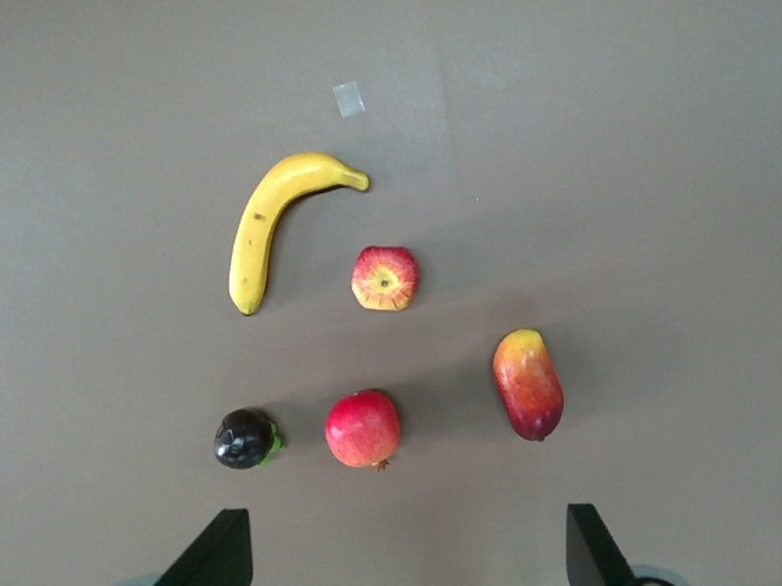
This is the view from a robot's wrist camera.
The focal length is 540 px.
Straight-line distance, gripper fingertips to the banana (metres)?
0.422
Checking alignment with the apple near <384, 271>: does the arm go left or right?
left
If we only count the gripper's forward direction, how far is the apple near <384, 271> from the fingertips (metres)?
0.353
